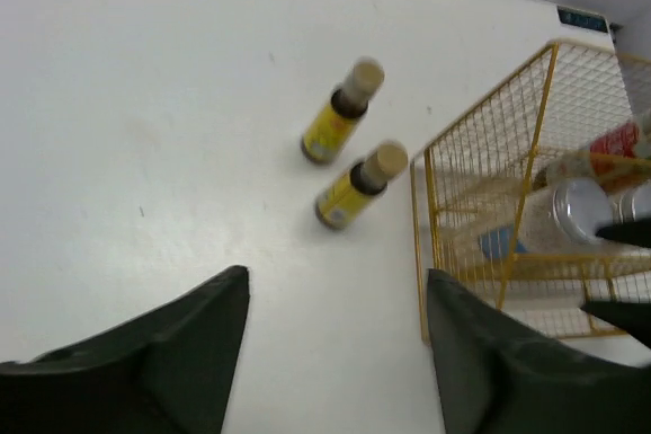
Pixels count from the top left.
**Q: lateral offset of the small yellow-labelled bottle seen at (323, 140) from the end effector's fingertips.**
left 2.5 cm

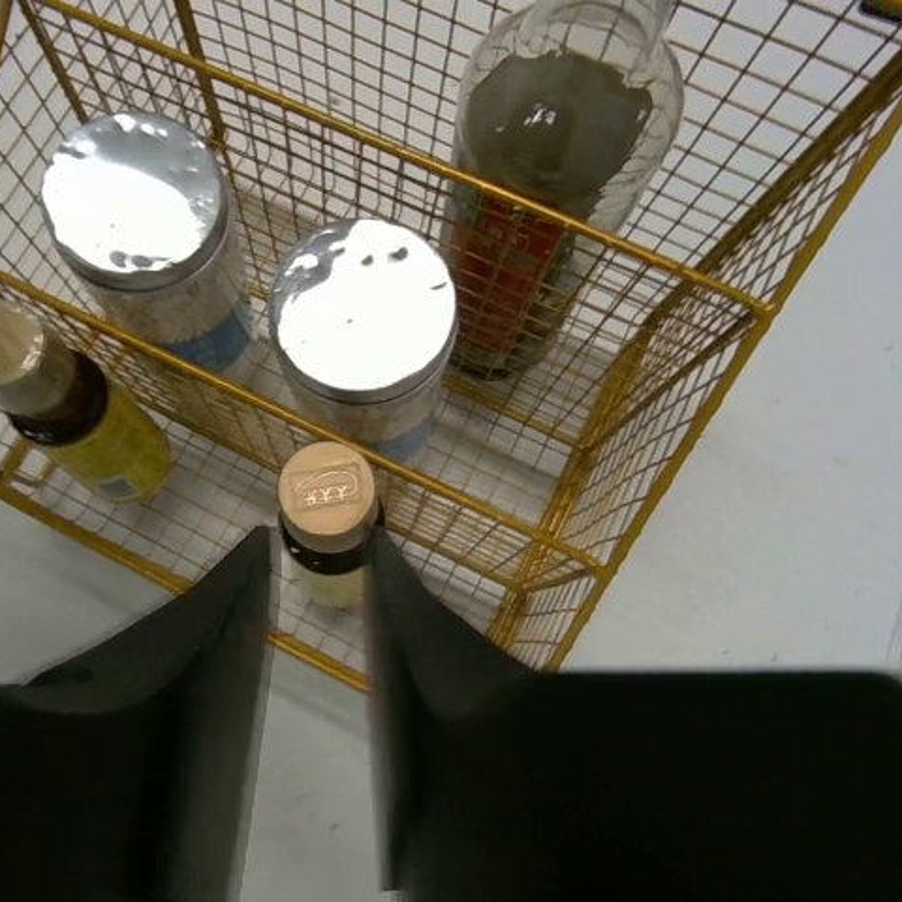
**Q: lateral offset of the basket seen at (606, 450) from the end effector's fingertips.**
right 13.0 cm

